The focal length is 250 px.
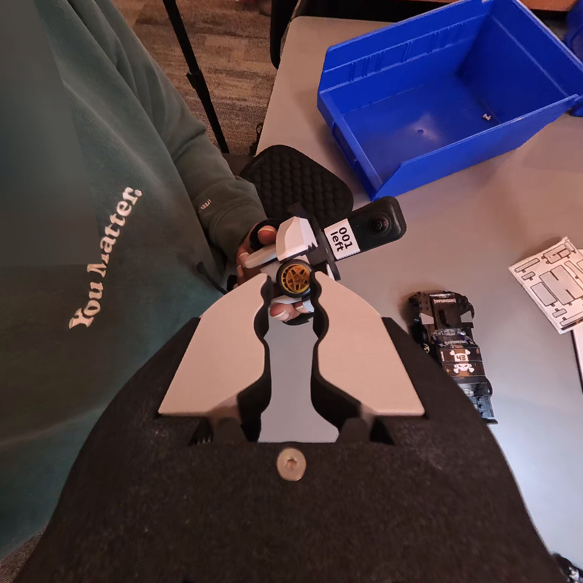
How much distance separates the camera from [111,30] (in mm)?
224

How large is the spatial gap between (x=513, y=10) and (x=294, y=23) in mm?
376

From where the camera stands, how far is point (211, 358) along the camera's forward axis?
78 mm

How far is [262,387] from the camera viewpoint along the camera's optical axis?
71mm

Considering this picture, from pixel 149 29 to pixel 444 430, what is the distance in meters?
2.480

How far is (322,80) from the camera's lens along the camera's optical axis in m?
0.376

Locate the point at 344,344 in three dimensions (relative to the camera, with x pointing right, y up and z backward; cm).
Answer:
(1.8, -1.8, -8.3)

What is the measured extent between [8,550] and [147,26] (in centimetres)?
247.0

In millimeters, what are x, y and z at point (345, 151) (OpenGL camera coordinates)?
(83, 217, -382)

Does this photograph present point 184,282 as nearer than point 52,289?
No

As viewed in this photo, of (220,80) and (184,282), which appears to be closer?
(184,282)

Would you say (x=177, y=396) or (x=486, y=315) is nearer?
(x=177, y=396)

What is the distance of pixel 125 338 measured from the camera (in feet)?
0.705

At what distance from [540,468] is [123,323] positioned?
0.491m

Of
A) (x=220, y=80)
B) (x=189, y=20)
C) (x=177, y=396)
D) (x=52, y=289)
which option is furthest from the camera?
(x=189, y=20)

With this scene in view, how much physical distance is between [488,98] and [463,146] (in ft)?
0.740

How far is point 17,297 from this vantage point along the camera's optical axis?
5.76 inches

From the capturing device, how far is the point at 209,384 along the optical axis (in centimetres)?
6.9

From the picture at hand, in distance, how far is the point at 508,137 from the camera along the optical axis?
344mm

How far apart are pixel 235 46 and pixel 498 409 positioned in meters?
2.138

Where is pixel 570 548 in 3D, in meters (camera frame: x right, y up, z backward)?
(0.314, -0.291, -0.276)

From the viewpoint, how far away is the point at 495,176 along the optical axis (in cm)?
39.8

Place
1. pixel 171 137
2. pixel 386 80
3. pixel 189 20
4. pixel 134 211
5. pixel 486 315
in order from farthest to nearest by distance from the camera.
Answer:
pixel 189 20 > pixel 386 80 > pixel 486 315 > pixel 171 137 > pixel 134 211
